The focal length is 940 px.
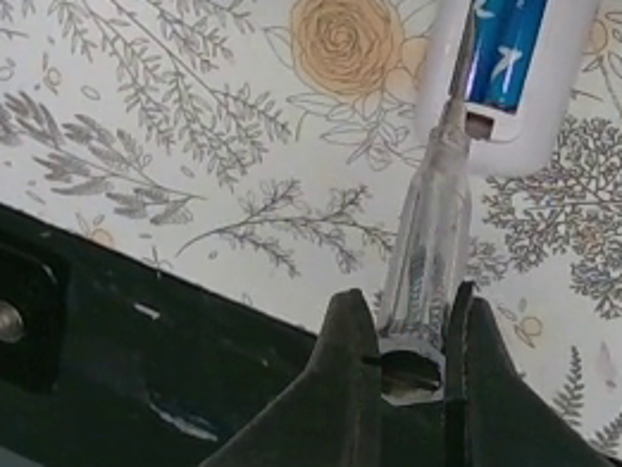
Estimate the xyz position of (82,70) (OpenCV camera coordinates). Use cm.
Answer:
(-8.4, -6.1, 35.8)

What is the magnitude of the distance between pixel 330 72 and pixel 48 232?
0.499ft

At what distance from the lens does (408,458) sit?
366 mm

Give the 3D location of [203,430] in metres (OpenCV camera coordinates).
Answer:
(-0.044, 0.082, 0.404)

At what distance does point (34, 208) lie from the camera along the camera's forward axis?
0.39 metres

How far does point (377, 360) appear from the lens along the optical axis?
4.58 inches

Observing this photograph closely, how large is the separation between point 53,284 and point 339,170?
0.14 m

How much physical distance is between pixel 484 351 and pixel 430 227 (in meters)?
0.04

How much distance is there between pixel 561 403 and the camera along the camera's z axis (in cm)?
32.5

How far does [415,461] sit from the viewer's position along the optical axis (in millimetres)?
365

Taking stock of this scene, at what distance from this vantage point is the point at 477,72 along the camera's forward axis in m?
0.27

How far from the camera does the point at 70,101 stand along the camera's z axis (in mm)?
366

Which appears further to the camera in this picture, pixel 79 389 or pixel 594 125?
pixel 79 389

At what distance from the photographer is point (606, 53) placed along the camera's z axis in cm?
27.2

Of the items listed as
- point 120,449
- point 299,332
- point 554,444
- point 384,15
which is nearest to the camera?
point 554,444

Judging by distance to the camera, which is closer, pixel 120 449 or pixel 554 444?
pixel 554 444

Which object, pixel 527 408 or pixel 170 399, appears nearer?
pixel 527 408

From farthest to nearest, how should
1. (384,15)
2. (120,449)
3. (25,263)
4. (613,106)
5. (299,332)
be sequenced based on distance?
1. (120,449)
2. (25,263)
3. (299,332)
4. (384,15)
5. (613,106)

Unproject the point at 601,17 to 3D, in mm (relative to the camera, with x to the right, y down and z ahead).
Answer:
(87, -64, 269)

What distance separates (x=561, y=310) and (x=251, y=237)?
4.62 inches

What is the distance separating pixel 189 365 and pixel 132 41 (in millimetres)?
134

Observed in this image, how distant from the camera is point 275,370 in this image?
1.239 feet

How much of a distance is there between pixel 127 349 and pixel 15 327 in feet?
0.17
